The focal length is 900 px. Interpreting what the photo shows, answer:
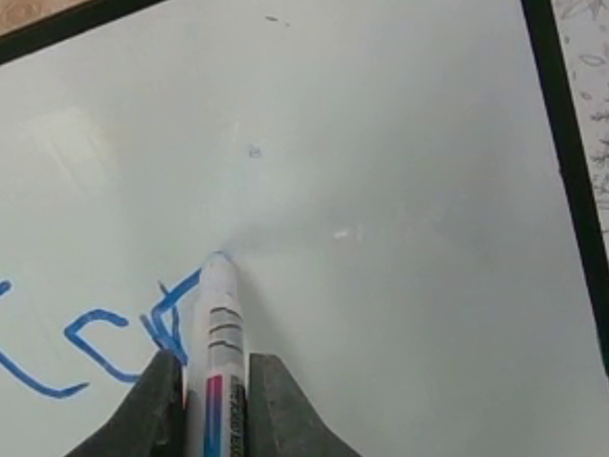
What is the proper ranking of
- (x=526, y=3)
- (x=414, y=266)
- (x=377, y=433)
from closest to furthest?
(x=526, y=3) < (x=414, y=266) < (x=377, y=433)

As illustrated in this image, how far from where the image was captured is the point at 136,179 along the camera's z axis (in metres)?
0.206

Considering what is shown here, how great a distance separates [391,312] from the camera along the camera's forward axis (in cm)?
22.2

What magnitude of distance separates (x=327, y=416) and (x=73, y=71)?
4.27 inches

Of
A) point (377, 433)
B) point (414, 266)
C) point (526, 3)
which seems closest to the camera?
point (526, 3)

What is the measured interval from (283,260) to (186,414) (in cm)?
9.6

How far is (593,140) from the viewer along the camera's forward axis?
0.370 metres

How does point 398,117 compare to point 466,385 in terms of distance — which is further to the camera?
point 466,385

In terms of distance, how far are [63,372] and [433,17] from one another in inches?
4.96

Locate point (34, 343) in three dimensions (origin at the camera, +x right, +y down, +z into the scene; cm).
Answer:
(-7.0, 3.0, 22.4)

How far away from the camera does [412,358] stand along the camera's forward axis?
0.747 feet

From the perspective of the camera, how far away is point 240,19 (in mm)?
191

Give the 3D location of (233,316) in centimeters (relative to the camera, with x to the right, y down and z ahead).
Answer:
(-1.4, 1.8, 17.7)

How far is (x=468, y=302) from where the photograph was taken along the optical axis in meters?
0.221

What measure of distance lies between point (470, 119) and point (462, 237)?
0.094 feet

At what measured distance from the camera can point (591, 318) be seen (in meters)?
0.225

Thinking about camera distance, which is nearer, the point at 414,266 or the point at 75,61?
the point at 75,61

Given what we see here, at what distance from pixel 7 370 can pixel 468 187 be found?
12.5 cm

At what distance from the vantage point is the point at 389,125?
0.202 metres

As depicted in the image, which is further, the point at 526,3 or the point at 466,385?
the point at 466,385

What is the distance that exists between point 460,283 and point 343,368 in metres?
0.036

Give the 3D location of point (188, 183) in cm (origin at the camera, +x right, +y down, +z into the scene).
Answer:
(-2.7, -1.0, 20.7)

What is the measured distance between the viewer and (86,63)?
0.637ft
